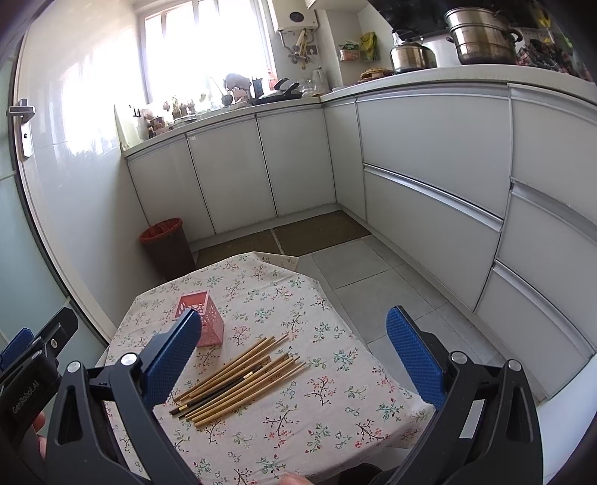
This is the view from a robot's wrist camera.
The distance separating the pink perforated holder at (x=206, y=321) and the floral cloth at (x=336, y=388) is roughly 275 mm.
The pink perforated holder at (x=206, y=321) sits 416 mm from the camera.
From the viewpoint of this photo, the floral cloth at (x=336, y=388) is 329 mm away.
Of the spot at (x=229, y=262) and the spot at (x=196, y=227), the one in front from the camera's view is the spot at (x=229, y=262).
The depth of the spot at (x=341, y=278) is 981 mm.
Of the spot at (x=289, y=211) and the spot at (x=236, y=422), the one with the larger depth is the spot at (x=289, y=211).
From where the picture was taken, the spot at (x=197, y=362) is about 414 mm away.
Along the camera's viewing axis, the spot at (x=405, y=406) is 269 mm out.
